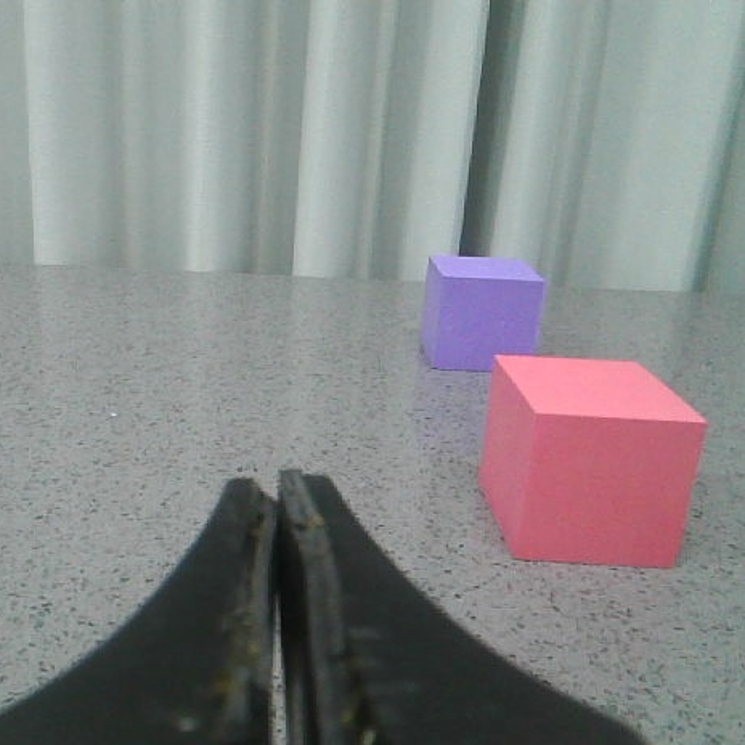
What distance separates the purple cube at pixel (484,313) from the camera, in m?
0.477 m
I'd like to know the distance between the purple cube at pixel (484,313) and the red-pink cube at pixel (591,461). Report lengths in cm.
20.4 cm
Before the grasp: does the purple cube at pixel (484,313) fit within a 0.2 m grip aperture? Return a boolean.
True
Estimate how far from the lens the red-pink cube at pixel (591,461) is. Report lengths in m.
0.283 m
